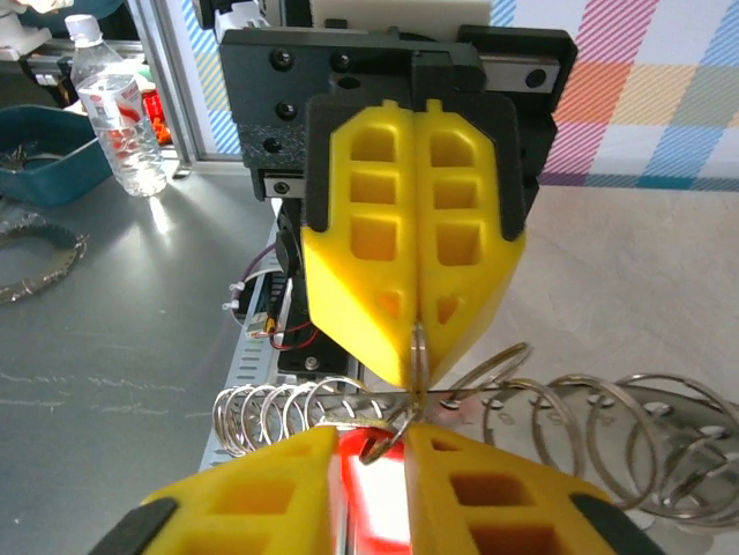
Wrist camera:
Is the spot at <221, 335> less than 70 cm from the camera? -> Yes.
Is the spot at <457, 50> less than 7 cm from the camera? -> No.
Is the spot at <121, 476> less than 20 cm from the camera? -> No.
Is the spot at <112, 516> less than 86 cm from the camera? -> Yes.
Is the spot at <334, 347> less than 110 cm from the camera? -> Yes.
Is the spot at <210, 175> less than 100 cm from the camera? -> Yes.
